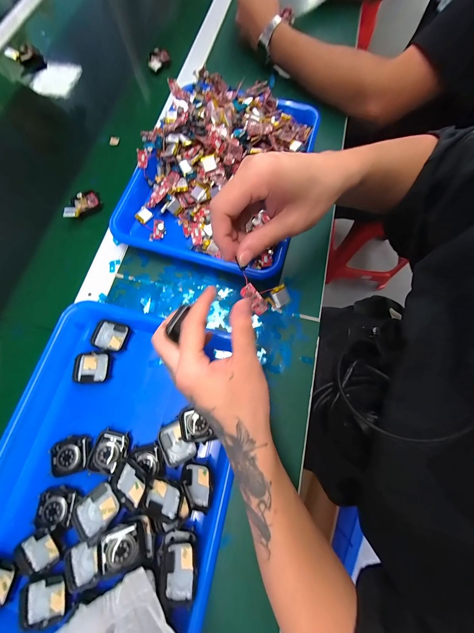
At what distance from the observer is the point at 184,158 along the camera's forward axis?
0.326m

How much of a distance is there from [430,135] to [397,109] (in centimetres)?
18.8

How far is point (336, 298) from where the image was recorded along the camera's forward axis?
114.1 centimetres

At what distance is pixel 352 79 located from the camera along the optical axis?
373 mm

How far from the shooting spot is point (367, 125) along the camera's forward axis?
0.434 metres

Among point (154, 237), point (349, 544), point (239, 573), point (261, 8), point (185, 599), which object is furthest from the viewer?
point (349, 544)

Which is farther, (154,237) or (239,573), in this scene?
(154,237)

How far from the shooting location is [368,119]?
42.2 centimetres

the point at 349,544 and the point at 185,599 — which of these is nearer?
the point at 185,599

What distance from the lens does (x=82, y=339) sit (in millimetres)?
295

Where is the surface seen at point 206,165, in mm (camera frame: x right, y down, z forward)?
(-41, -205, 313)

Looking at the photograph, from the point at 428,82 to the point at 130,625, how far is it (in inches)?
29.84

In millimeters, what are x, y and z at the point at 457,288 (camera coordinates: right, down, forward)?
(240, -30, 252)

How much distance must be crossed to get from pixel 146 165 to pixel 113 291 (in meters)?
0.197

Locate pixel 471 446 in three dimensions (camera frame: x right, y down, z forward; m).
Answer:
(0.228, 0.126, 0.223)

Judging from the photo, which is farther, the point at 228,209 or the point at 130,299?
the point at 130,299

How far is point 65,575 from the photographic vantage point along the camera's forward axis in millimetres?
226

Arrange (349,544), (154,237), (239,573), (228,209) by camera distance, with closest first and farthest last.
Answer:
(228,209), (239,573), (154,237), (349,544)

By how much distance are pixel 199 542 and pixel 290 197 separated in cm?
33.8

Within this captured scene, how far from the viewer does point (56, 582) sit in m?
0.229

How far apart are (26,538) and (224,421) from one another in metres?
0.255

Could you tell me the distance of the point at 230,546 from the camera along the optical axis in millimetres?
253

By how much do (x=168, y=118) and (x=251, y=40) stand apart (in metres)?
0.299
